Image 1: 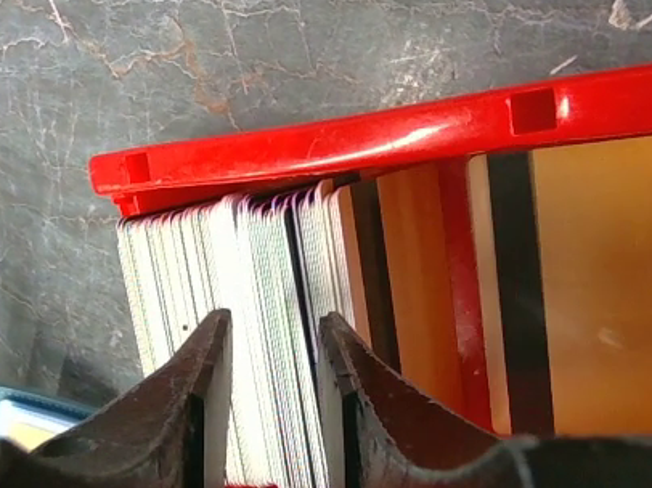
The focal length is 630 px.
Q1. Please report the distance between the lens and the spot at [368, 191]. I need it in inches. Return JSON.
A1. {"result_in": 6.1}

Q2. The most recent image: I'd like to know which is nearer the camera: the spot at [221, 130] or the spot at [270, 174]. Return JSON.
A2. {"result": "spot at [270, 174]"}

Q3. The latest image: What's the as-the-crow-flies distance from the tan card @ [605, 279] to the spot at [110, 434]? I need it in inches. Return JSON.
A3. {"result_in": 4.1}

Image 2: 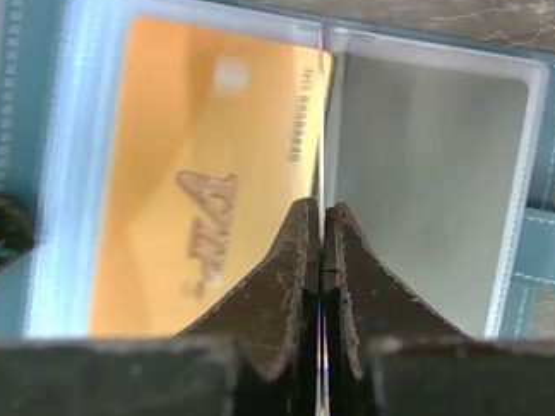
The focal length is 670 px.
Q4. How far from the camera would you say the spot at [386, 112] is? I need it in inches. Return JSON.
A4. {"result_in": 7.0}

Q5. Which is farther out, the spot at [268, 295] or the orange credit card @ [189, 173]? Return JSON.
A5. {"result": "orange credit card @ [189, 173]"}

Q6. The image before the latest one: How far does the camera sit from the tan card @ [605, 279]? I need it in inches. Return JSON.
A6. {"result_in": 5.3}

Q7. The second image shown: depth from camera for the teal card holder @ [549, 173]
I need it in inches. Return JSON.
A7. {"result_in": 7.4}

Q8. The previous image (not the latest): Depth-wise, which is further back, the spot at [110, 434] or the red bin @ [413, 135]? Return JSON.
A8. {"result": "red bin @ [413, 135]"}

